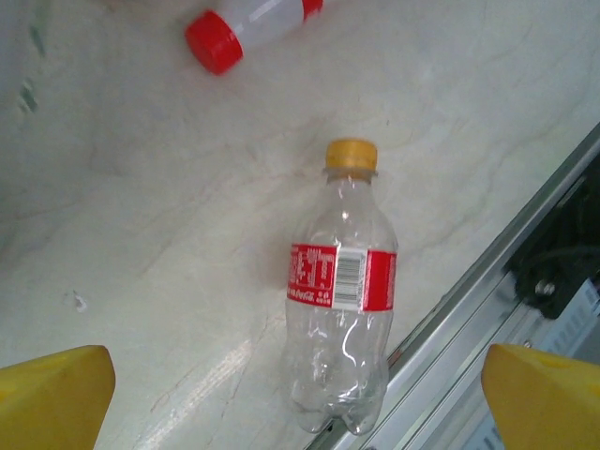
(1) If I crop the image to keep only what lies right of the gripper, will the rail located at (469, 310) still be in the crop?
Solution: Yes.
(2) Viewing the camera frame through a mirror by mistake, on which side of the gripper would the rail located at (469, 310) seem to be, left or right?
Solution: Left.
